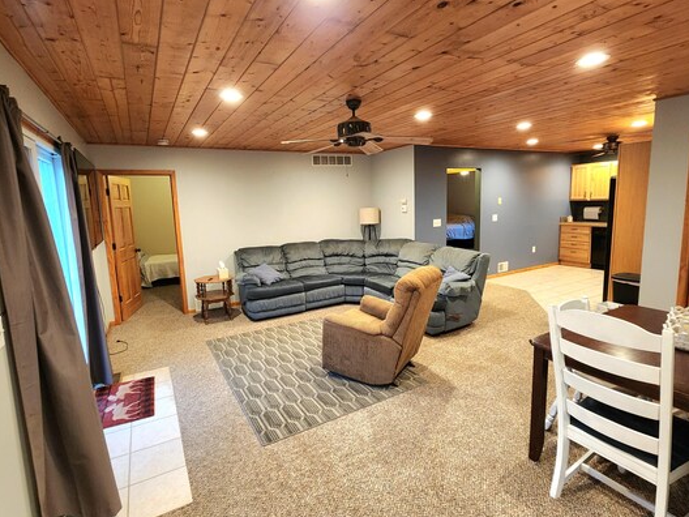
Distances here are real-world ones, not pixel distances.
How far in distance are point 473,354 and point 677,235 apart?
2.15 metres

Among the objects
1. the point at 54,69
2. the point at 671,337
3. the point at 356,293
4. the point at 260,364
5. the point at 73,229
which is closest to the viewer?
the point at 671,337

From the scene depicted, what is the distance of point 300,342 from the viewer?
4.07 m

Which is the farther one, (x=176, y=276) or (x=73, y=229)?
(x=176, y=276)

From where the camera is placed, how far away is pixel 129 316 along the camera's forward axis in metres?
5.12

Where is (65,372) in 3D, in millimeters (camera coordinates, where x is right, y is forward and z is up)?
(-1314, 1604, -535)

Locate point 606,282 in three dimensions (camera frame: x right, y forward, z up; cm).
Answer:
(352, 493, -32)

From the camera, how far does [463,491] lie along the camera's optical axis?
2.01 m

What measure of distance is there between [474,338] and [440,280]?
1.43 metres

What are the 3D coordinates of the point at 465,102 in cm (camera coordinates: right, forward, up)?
(110, 323, 144)

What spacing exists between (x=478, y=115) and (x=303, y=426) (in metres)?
3.49

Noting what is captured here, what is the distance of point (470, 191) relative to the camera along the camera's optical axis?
23.7 feet

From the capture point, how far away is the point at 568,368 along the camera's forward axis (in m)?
1.86

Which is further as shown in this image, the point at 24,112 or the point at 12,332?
the point at 24,112

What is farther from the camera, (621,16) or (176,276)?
(176,276)

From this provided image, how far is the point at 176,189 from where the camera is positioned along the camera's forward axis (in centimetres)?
512

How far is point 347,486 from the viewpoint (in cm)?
205

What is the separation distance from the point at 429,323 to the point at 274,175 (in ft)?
11.5

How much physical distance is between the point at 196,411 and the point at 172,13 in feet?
8.84

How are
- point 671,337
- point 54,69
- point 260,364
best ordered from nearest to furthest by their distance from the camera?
point 671,337
point 54,69
point 260,364

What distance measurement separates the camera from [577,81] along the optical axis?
277cm

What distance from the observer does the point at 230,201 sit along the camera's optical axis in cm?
555

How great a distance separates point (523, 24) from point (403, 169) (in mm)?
4191
